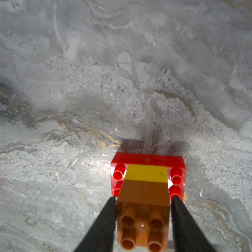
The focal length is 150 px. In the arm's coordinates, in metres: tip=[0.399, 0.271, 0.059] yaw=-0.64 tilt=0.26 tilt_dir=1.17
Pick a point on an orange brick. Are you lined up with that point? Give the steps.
Orange brick: at (143, 220)
Spot straight below the gripper: (146, 205)
Gap right in the picture ~ -0.001 m
Gap up in the picture ~ 0.002 m
Picture right, in the arm's axes = (cos(yaw), sin(yaw)) = (cos(-0.64), sin(-0.64)) = (0.802, -0.597)
Picture up, in the arm's axes = (-sin(yaw), cos(yaw)) = (0.597, 0.802)
Move = gap right * picture right + gap up * picture up = -0.001 * (0.802, -0.597) + 0.002 * (0.597, 0.802) = (0.000, 0.002) m
New position = tip + move = (0.399, 0.271) + (0.000, 0.002) = (0.399, 0.273) m
Length of the move = sqrt(0.000**2 + 0.002**2) = 0.002 m
Lined up (within 0.02 m)? 0.002 < 0.02, so yes
